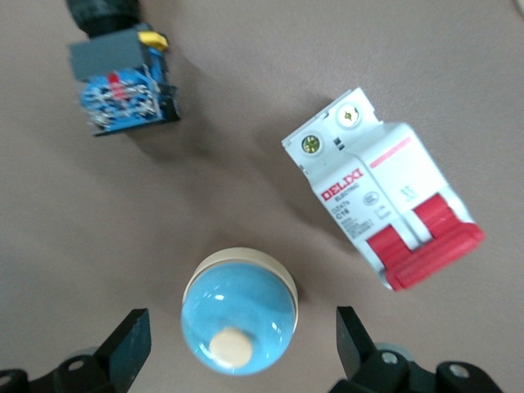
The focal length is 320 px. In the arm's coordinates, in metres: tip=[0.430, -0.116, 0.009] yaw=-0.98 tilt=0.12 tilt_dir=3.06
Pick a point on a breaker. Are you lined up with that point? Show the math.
Breaker: pixel (368, 167)
Spot straight below the gripper: (243, 313)
Offset right in the picture ≈ 0.048 m
Offset up in the picture ≈ 0.080 m
Picture right, in the arm's axes = (cos(yaw), sin(yaw)) = (cos(-0.98), sin(-0.98)) = (0.557, -0.830)
Picture up, in the arm's axes = (-sin(yaw), cos(yaw)) = (0.830, 0.557)
Move = offset right × picture right + offset up × picture up = 0.048 × (0.557, -0.830) + 0.080 × (0.830, 0.557) = (0.093, 0.005) m
New position = tip + move = (0.430, -0.116) + (0.093, 0.005) = (0.523, -0.111) m
Distance to move = √(0.093² + 0.005²) = 0.093 m
Lined up (within 0.02 m)? 0.093 ≥ 0.02, so no
